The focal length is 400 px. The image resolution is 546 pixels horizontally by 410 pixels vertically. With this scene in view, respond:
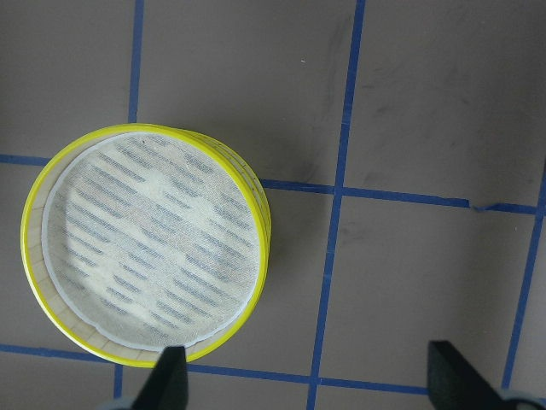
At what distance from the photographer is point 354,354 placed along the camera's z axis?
19.41 inches

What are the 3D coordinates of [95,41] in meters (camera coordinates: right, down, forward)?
(-0.202, -0.184, 0.446)

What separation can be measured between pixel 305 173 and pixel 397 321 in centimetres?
21.3

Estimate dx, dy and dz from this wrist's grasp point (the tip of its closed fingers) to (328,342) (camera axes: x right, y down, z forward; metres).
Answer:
(0.054, 0.112, 0.331)

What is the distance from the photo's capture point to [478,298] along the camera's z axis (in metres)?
0.48

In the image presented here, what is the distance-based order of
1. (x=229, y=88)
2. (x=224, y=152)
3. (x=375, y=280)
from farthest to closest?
(x=375, y=280) > (x=229, y=88) > (x=224, y=152)

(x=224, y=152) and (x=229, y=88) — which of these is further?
(x=229, y=88)

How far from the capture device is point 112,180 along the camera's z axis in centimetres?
38.0

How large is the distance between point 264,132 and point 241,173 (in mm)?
124

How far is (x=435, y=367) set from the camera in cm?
13.8

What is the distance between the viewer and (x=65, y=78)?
0.45 meters

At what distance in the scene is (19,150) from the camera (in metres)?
0.47

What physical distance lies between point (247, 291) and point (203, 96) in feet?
0.74

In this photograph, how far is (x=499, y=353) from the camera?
0.49 m

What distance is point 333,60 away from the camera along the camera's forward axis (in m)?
0.44

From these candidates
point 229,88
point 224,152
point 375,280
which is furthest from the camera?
point 375,280

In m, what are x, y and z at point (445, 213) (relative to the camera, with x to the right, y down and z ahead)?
(0.201, 0.009, 0.466)

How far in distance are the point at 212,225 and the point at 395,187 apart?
22.0cm

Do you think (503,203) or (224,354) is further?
(224,354)

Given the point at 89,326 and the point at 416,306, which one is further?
the point at 416,306

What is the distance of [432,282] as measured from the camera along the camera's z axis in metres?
0.48

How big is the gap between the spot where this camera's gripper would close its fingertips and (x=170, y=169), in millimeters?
259

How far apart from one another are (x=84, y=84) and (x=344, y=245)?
35.5cm

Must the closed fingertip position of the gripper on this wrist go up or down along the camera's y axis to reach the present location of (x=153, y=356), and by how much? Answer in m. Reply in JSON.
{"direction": "down", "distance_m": 0.086}

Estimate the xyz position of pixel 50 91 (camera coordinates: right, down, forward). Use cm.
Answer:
(-25.7, -13.0, 45.5)

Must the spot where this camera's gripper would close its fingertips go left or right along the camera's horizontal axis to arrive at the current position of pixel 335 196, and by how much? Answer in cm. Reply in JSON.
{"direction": "right", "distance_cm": 6.0}

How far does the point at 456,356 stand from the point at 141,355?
0.32 meters
